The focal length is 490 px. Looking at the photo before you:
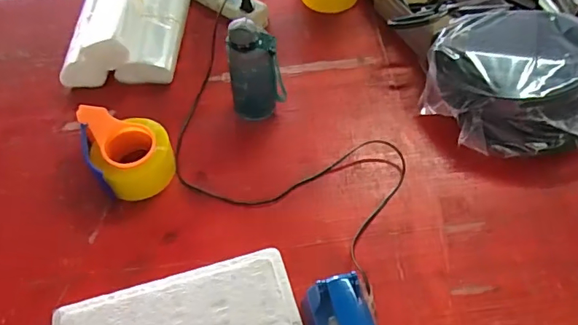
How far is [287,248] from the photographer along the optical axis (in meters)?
0.679

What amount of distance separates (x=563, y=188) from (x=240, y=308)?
19.55 inches

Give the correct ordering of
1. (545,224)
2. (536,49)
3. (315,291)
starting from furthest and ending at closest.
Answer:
1. (536,49)
2. (545,224)
3. (315,291)

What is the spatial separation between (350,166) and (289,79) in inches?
7.91

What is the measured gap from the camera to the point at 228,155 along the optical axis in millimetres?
769

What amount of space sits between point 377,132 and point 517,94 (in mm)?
206

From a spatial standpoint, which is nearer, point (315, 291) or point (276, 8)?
point (315, 291)

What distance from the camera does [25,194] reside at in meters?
0.719

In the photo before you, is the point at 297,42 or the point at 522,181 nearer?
the point at 522,181

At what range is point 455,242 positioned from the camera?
2.211 feet

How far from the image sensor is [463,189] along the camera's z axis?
2.356 feet

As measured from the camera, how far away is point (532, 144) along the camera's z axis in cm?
74.5

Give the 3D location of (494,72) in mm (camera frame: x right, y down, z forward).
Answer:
(304, -133, 728)

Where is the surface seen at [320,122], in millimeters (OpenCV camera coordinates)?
(51, -65, 802)

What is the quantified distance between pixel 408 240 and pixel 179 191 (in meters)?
0.340

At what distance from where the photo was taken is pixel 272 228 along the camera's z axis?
70.0 cm

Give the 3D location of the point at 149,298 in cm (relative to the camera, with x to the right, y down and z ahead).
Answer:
(-16.5, 16.1, 57.1)

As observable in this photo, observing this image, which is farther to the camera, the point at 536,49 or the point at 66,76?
the point at 66,76

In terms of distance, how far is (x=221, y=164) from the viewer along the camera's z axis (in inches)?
29.87

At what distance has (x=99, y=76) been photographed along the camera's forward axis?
0.825 meters

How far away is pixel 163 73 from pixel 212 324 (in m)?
0.460

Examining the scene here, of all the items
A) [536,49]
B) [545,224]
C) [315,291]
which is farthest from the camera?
[536,49]

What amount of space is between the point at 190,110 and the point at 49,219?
0.893ft
